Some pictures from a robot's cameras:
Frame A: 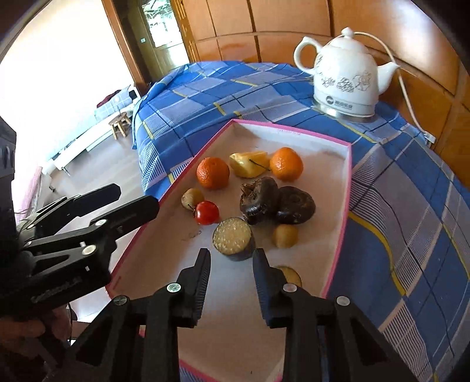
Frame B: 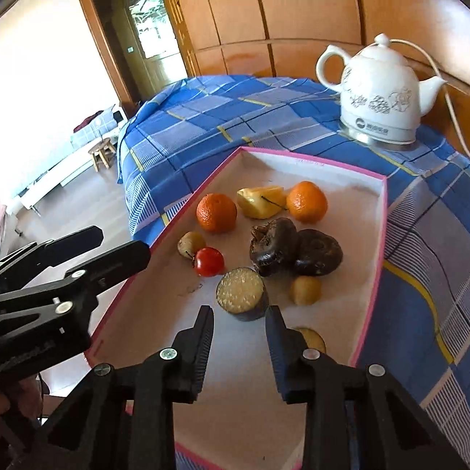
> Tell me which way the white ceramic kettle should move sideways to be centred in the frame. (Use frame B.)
left
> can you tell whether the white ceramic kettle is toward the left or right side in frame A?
right
